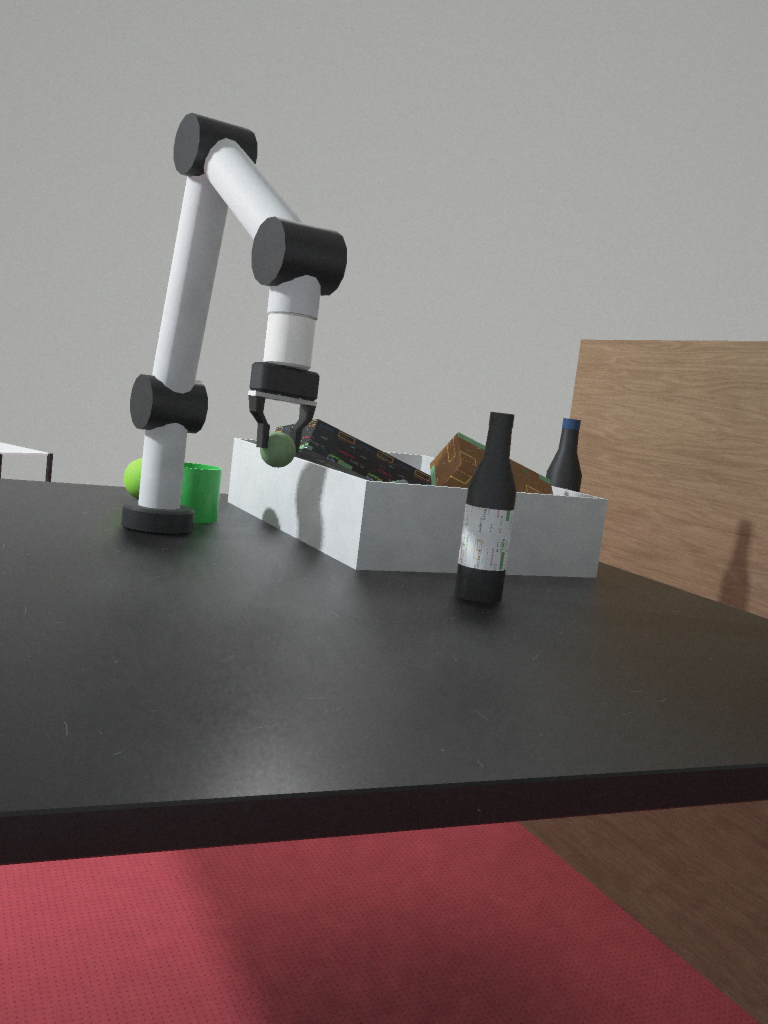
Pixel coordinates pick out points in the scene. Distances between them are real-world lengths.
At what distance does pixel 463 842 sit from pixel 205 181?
156.4cm

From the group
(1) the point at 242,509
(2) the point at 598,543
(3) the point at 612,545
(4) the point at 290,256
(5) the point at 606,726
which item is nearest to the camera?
(5) the point at 606,726

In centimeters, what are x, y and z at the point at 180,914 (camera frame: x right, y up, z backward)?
(-37.1, -73.4, -182.1)

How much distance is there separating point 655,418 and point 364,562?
0.943m

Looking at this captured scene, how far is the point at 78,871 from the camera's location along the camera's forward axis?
1.928 metres

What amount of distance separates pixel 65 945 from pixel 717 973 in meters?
1.146

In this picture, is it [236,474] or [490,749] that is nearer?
[490,749]

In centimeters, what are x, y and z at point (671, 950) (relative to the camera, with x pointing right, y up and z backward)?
(54.8, -83.5, -190.3)

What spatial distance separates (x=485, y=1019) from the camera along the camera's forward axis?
1.620 meters

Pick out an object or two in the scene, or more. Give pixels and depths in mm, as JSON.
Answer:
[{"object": "ball", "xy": [278, 450], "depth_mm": 1175}]

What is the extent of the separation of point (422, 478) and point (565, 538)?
1.118 ft

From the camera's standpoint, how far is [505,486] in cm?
121.1

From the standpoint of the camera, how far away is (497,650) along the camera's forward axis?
993 mm

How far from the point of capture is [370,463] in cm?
168.7

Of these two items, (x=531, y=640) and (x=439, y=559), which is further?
(x=439, y=559)

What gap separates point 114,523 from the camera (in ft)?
4.832

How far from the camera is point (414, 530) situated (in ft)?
4.477

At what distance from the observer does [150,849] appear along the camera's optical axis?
559 mm
